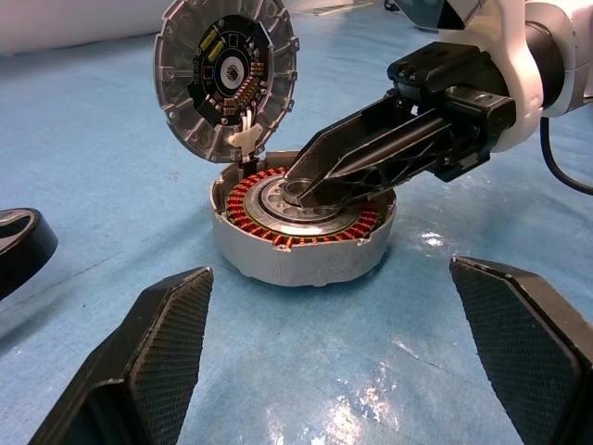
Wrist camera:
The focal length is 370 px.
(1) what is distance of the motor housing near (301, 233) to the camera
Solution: 164 mm.
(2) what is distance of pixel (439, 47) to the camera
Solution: 166 mm.
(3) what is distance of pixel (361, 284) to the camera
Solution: 180 mm.
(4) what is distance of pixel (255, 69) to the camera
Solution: 195 mm.
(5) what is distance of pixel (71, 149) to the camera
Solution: 271 mm.
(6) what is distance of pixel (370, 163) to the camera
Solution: 154 mm.
